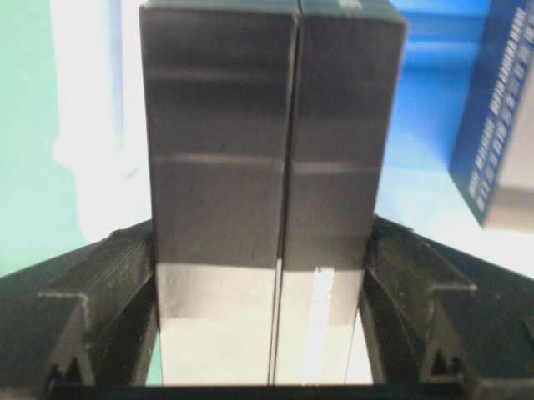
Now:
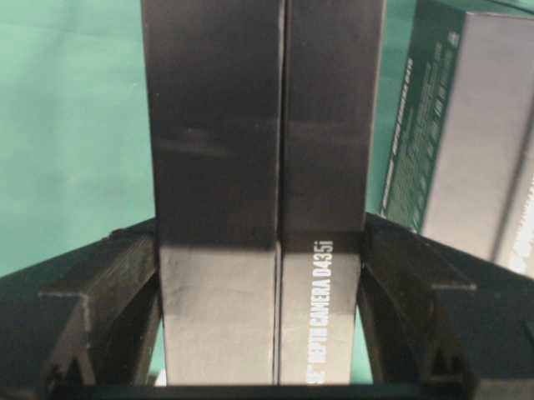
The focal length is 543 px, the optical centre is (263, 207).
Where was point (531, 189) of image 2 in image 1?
hidden
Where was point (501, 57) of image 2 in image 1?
hidden
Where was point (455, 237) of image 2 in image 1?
hidden
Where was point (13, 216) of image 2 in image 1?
hidden
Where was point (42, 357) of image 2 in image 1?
on the gripper
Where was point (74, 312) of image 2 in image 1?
on the gripper
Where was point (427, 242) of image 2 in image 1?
on the gripper
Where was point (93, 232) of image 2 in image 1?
hidden
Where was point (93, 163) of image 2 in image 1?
hidden
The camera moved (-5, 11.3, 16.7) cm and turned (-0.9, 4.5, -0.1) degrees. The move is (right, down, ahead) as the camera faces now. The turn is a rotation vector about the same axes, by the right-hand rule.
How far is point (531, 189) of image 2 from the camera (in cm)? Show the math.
Same point in image 1: hidden, so can't triangulate
Depth ≈ 22.0 cm
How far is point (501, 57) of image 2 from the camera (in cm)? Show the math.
Same point in image 1: hidden, so can't triangulate
Depth ≈ 20.1 cm
